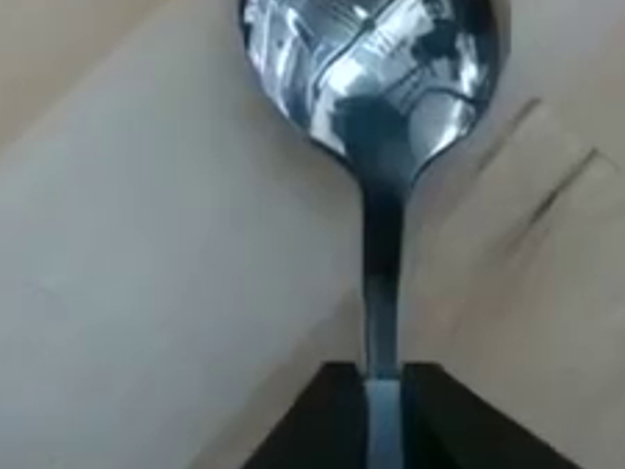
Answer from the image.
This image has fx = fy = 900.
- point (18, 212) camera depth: 0.11 meters.
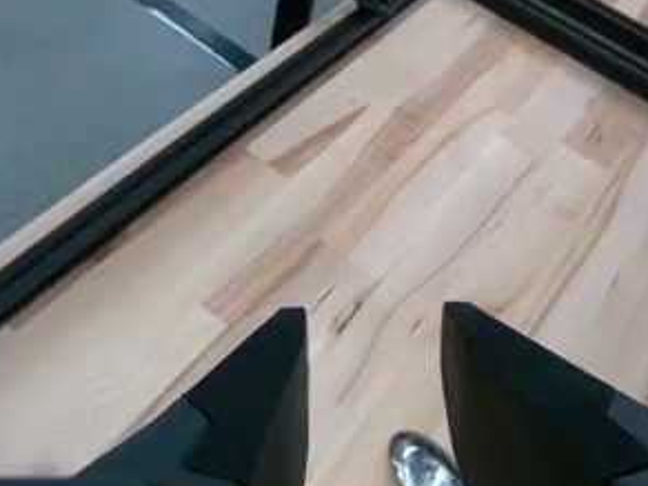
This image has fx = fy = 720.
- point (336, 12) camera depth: 0.61 meters.
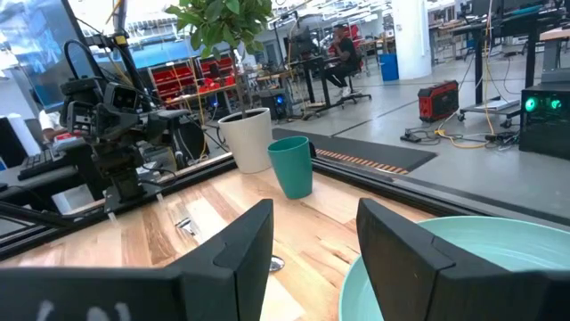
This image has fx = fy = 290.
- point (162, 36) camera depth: 4.38 meters.
